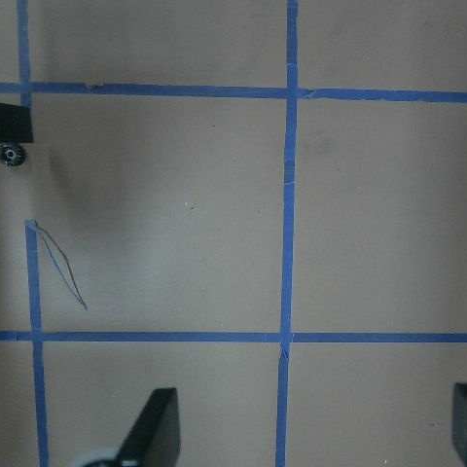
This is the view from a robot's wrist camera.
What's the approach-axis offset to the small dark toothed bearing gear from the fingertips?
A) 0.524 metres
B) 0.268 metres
B) 0.268 metres
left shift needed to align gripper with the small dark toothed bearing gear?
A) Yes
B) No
A) Yes
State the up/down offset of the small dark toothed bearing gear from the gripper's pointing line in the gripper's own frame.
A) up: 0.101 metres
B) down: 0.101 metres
A) up: 0.101 metres
